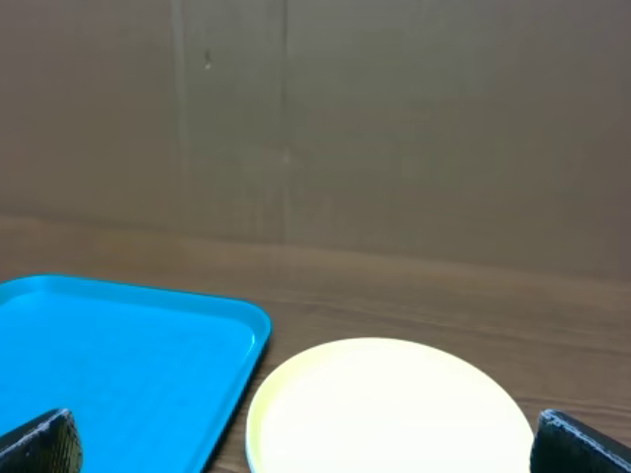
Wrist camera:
L/R offset to the tray seen at (135, 355) from the tips?
(A) right: 151mm
(B) left: 151mm
Answer: (B) left: 151mm
How far forward until the jaws are level with the tray seen at (135, 355)?
(A) 497mm
(B) 272mm
Answer: (B) 272mm
